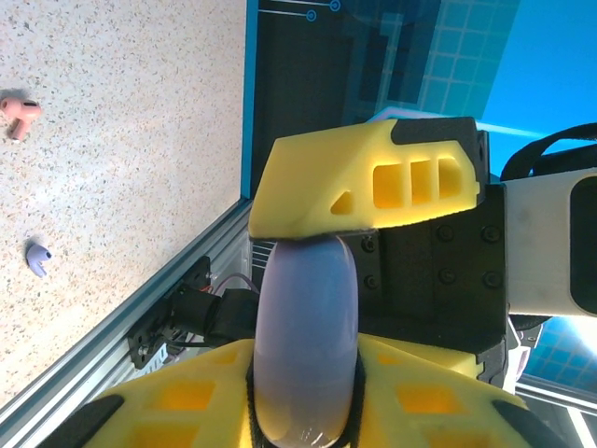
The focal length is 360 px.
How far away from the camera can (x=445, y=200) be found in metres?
0.098

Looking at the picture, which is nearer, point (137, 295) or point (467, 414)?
point (467, 414)

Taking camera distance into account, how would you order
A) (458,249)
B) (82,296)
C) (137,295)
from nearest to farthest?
(458,249), (82,296), (137,295)

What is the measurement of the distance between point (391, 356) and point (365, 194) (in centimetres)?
3.5

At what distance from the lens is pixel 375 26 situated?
596mm

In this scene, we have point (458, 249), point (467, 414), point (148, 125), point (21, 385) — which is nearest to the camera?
point (467, 414)

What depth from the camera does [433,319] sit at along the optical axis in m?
0.140

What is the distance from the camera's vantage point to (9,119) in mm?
258

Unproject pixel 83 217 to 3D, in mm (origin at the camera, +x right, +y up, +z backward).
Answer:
(-205, 5, -343)

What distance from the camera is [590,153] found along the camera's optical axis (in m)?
0.167

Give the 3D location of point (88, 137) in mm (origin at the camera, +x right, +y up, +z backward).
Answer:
(-192, 78, -328)

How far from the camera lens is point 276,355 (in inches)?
2.60

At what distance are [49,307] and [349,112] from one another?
544mm

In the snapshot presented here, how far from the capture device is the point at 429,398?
0.064 m

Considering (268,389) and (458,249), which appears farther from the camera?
(458,249)

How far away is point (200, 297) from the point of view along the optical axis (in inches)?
20.64

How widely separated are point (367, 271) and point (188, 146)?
41.2 cm

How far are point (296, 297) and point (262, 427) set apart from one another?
0.089 feet

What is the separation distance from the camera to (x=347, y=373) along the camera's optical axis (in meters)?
0.067

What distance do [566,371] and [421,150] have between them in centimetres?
94.0

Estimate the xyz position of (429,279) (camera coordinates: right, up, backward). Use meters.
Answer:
(0.050, -0.022, -0.139)

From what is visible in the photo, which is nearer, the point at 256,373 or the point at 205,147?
the point at 256,373

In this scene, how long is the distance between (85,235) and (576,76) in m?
0.706
